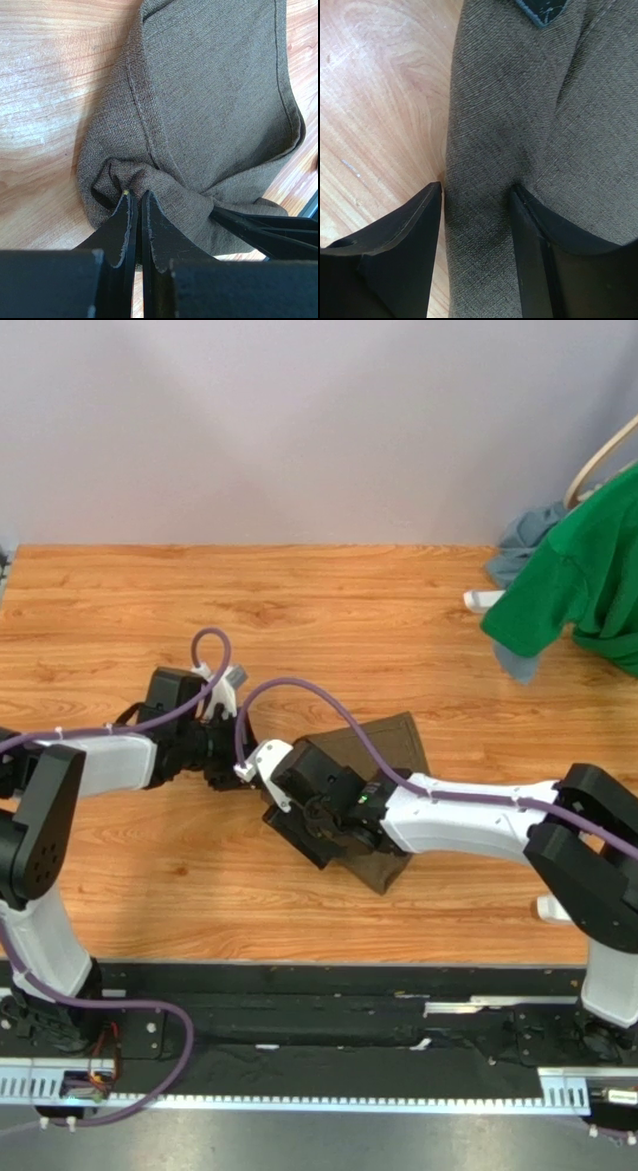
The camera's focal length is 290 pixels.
The gap from the gripper tips to the napkin @ (x=213, y=99) is around 3.8 inches.
